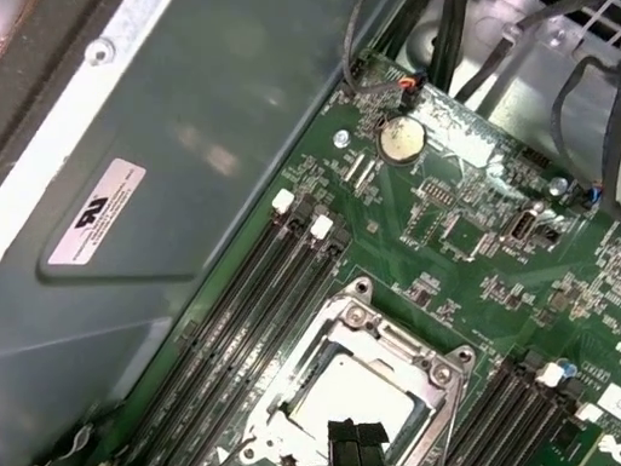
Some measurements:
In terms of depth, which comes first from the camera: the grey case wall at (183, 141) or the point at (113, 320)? grey case wall at (183, 141)
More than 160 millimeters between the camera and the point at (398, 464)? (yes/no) yes
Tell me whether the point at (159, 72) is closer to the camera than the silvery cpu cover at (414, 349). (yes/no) yes
